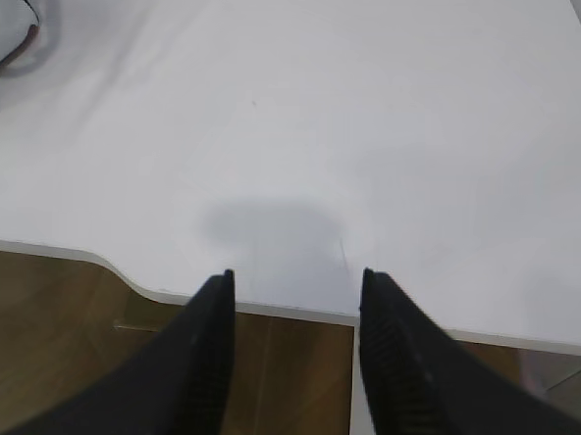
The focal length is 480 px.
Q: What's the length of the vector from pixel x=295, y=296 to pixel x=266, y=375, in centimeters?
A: 78.2
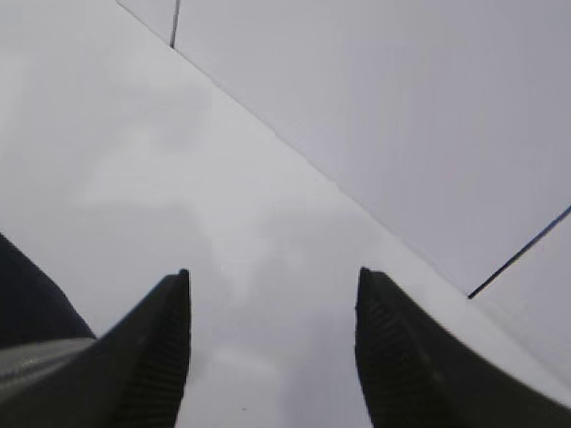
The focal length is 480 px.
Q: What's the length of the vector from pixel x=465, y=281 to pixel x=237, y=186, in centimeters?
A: 21.4
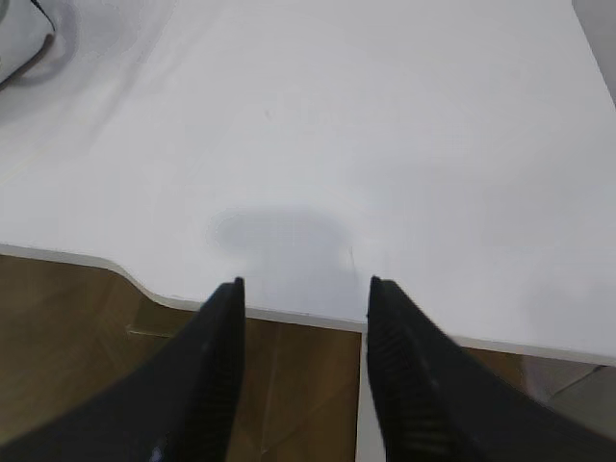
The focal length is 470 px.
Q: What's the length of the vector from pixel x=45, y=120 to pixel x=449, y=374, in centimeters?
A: 43.9
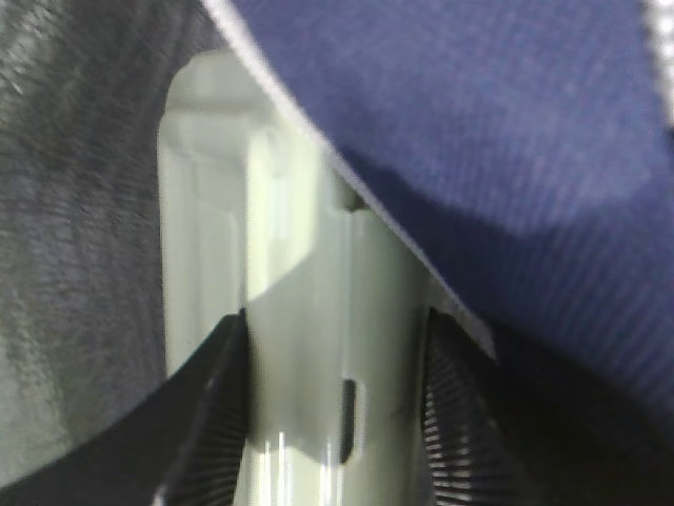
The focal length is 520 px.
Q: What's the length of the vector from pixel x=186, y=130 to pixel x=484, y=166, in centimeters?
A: 8.0
